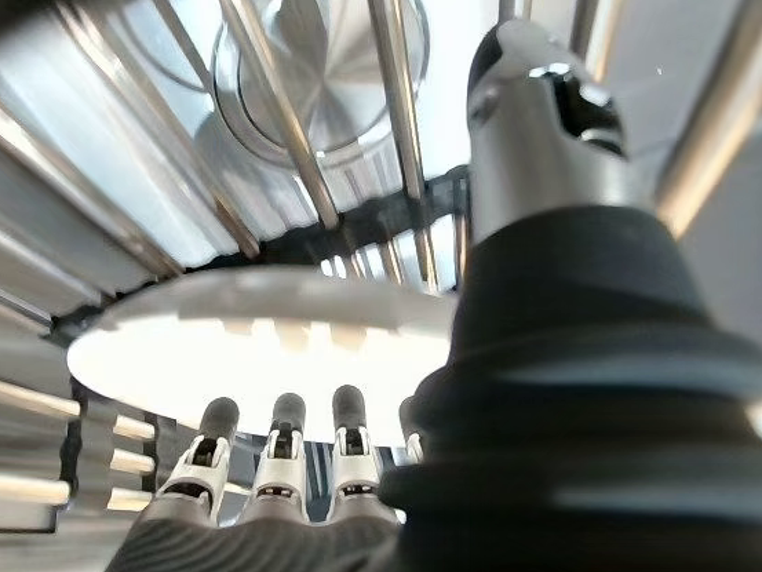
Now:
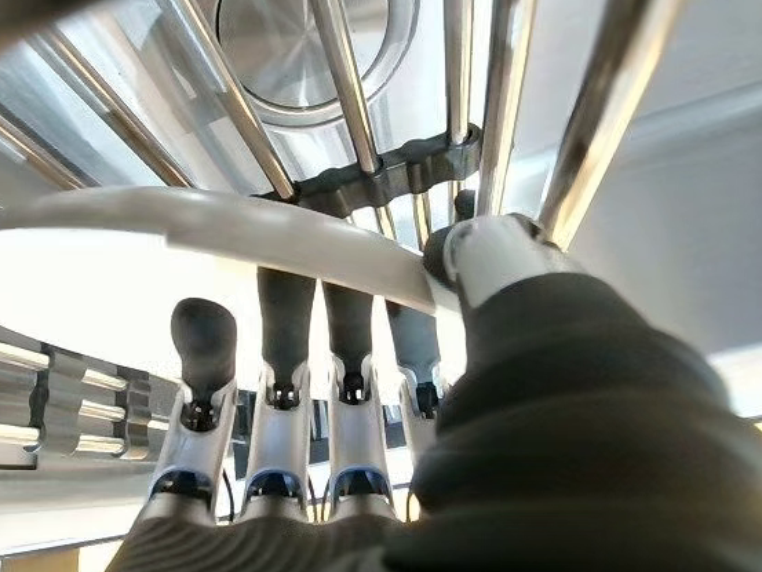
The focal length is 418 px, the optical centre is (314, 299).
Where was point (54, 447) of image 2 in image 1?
[86, 503]
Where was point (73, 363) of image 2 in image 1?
[104, 409]
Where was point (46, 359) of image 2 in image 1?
[77, 406]
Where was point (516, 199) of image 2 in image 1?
hidden
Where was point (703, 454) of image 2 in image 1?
on the gripper
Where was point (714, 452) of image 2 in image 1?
on the gripper
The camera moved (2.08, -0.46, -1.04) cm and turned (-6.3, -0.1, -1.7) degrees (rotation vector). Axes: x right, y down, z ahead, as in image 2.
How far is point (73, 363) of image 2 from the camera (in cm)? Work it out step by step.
In image 1: (104, 409)
Lens distortion: small
With the camera's turn undone = (104, 409) rotated by (6.3, 0.1, 1.7) degrees = (107, 355)
Parallax in x = 107 - 73 = 34 px
Pixels from centre = 107 - 314 = -207 px
Depth = (focal length · move right - pixels from centre · move ahead) / parallax = (418 · 2.08 - (-207) · (-1.04)) / 34 = (869.44 - 215.28) / 34 = 654.16 / 34 = 19.2 cm
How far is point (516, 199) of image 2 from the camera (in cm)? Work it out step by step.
In image 1: hidden, so can't triangulate
Depth by eye ≈ 34.2 cm
